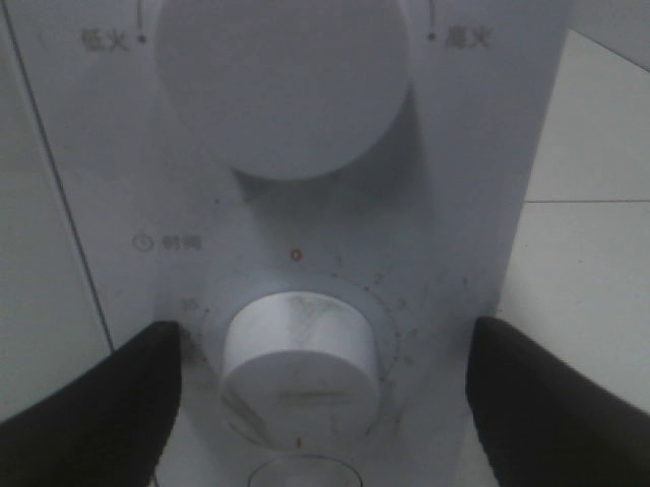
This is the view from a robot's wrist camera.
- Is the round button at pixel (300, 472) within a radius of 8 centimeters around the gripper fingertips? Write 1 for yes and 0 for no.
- 1
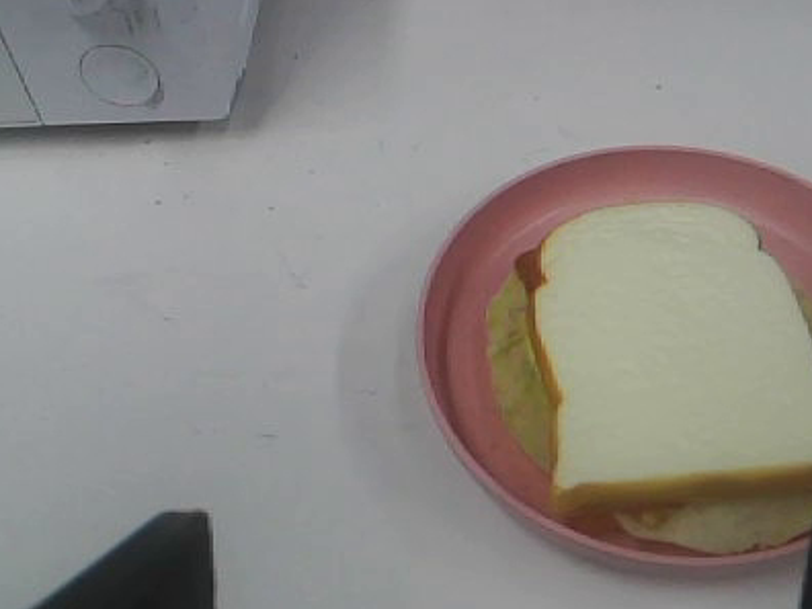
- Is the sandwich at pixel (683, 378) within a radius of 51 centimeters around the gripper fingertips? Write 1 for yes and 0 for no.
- 1
